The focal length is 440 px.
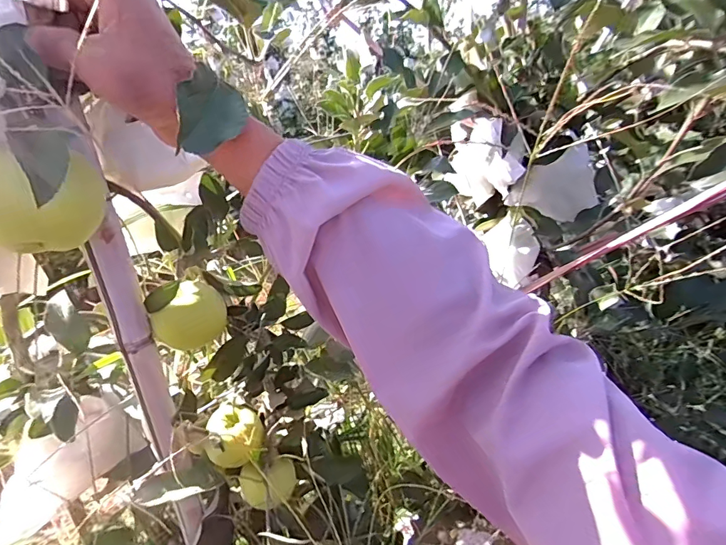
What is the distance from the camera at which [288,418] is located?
1.546 ft

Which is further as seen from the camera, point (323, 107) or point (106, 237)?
point (323, 107)

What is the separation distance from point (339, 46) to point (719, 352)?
111.9 centimetres

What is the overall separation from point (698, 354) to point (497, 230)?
0.734 meters

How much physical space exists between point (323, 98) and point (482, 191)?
39.6cm

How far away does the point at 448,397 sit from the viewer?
0.264 metres

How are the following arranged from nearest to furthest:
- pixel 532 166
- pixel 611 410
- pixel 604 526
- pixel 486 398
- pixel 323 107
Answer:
pixel 604 526
pixel 611 410
pixel 486 398
pixel 323 107
pixel 532 166

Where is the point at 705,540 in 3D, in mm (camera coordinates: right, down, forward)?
(135, 106, 174)

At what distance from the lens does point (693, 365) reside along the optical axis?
1101 millimetres

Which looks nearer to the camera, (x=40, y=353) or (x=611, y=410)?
(x=611, y=410)

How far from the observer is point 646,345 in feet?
3.739

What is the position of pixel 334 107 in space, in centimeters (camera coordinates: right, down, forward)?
(-3.4, -19.4, 51.1)

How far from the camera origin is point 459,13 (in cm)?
72.6

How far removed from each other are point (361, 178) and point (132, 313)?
0.242 metres

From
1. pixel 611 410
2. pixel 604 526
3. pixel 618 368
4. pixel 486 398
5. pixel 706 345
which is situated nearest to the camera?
pixel 604 526

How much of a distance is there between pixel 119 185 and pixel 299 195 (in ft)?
0.648

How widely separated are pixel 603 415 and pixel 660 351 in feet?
3.714

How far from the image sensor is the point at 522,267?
67.9 centimetres

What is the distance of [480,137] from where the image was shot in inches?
27.59

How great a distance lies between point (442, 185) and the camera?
684 mm

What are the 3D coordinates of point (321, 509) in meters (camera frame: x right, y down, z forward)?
(-0.045, 0.255, 0.477)

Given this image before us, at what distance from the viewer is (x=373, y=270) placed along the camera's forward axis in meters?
0.264

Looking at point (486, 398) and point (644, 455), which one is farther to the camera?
point (486, 398)
